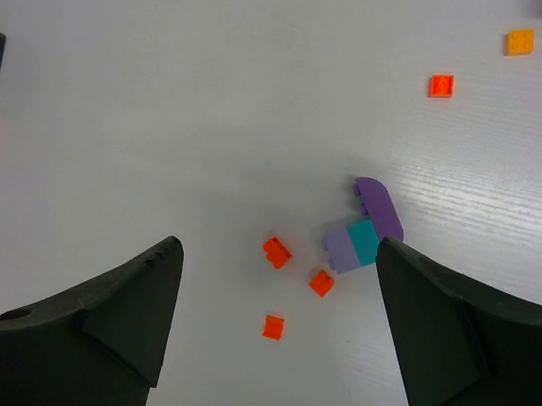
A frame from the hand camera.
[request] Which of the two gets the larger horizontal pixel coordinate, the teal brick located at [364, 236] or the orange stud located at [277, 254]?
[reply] the teal brick
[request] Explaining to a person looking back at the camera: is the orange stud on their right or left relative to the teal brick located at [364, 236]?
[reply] right
